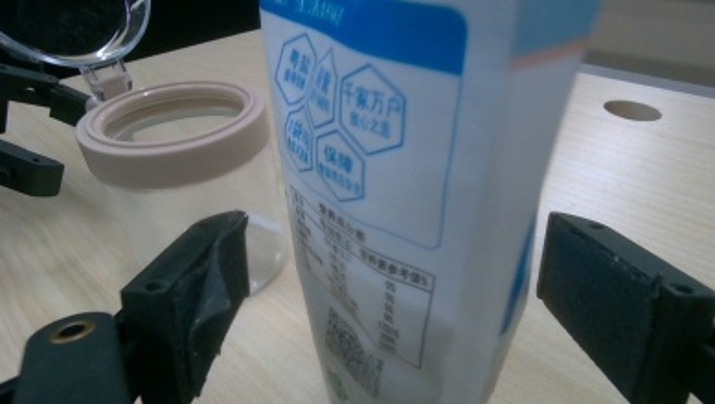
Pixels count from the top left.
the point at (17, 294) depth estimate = 21 cm
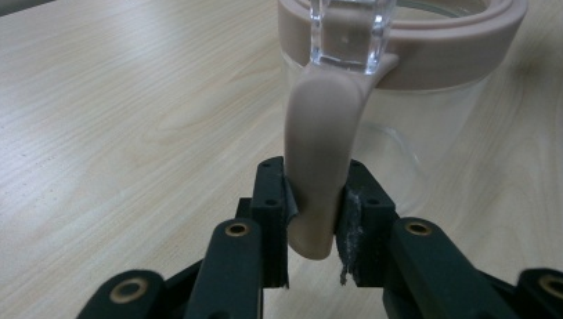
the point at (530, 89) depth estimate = 22 cm
